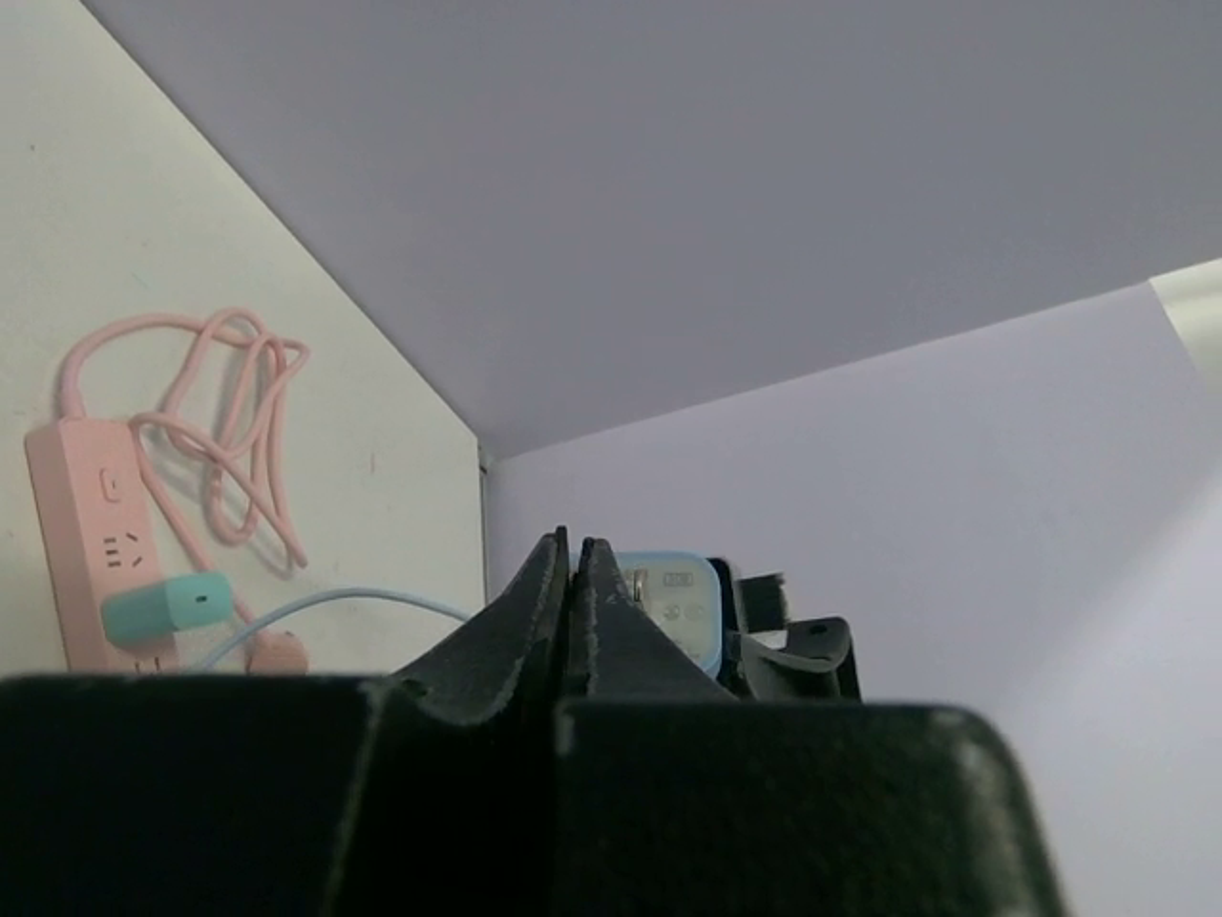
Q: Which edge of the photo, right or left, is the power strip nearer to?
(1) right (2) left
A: 2
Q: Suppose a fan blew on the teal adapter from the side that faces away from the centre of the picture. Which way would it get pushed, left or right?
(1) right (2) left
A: 1
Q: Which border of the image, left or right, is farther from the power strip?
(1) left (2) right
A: 2
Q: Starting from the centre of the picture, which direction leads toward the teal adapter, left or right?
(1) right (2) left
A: 2
